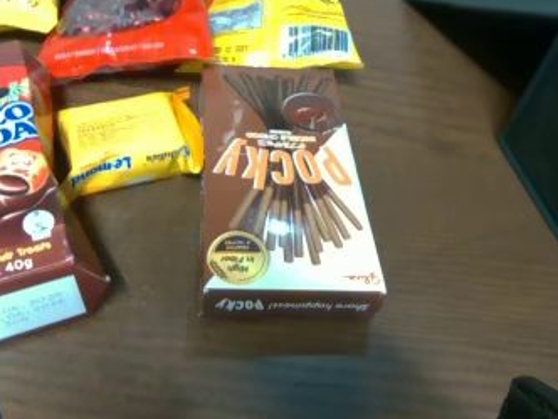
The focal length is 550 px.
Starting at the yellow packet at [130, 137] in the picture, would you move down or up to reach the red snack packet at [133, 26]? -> Up
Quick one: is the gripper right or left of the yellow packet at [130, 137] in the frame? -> Right
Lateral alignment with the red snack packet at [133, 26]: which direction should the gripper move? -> Left
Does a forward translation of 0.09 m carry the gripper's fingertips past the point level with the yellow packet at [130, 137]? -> No
